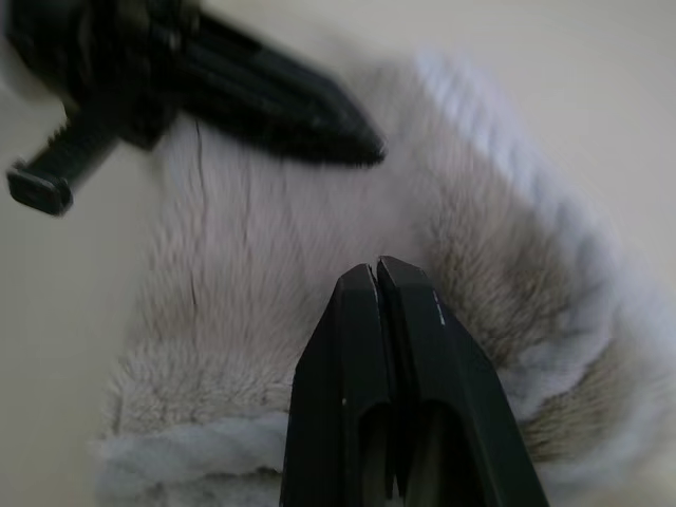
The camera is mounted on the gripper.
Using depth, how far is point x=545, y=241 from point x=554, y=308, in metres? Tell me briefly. Measured in 3D, the distance from point x=545, y=241 to point x=554, y=308 is 0.016 m.
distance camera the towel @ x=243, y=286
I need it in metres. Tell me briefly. The towel @ x=243, y=286 appears at a camera distance of 0.100 m.
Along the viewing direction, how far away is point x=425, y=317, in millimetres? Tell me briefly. The range from the camera to point x=425, y=317 is 68 mm.
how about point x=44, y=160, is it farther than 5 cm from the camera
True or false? true
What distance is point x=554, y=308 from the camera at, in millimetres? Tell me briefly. From the viewpoint of this photo, point x=554, y=308 is 80 mm away.
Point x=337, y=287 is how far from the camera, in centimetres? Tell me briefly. The camera is separated from point x=337, y=287 by 7.9 cm.
